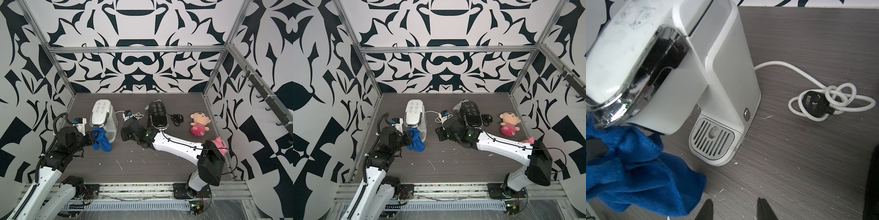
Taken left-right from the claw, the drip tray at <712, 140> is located 2 in to the left.
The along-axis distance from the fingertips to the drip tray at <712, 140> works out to 8 in.
